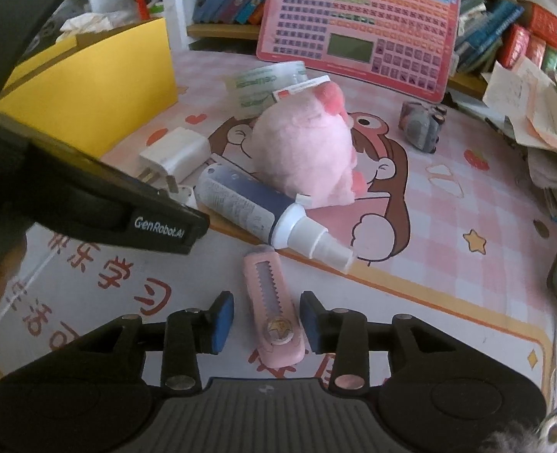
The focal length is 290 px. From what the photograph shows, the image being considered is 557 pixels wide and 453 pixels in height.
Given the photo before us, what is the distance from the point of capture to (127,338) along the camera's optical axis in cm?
6.9

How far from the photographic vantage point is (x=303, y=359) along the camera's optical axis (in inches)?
5.39

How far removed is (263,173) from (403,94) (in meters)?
0.315

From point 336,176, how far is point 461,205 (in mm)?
144

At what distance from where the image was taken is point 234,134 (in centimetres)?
28.3

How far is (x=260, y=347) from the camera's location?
13.6 centimetres

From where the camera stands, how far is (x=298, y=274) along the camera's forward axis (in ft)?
0.600

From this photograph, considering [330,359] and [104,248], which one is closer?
[330,359]

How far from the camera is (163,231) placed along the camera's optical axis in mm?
109

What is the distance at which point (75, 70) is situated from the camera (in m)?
0.188

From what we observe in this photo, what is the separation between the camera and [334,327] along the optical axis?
0.311 ft

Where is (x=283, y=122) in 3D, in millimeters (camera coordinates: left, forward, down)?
(-4, 170, -64)

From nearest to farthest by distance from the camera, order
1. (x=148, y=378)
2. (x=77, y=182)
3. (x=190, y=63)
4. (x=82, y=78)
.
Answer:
(x=77, y=182), (x=148, y=378), (x=82, y=78), (x=190, y=63)

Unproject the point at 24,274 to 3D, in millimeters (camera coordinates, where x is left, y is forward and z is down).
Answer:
(213, 169, 40)

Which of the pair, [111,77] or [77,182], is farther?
[111,77]

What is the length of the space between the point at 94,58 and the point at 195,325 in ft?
0.888

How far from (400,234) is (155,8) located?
73.3 centimetres

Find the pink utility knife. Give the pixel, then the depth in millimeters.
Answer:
(274, 313), 140 millimeters
